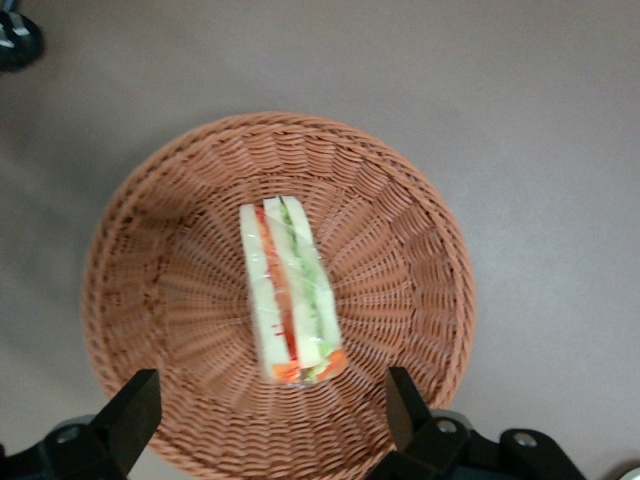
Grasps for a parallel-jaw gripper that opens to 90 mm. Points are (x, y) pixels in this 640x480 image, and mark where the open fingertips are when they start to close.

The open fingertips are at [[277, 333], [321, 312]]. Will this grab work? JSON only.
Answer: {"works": false, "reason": "too_narrow"}

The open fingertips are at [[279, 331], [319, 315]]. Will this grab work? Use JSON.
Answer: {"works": false, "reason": "too_narrow"}

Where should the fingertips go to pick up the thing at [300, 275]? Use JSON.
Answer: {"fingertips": [[254, 339], [345, 307]]}

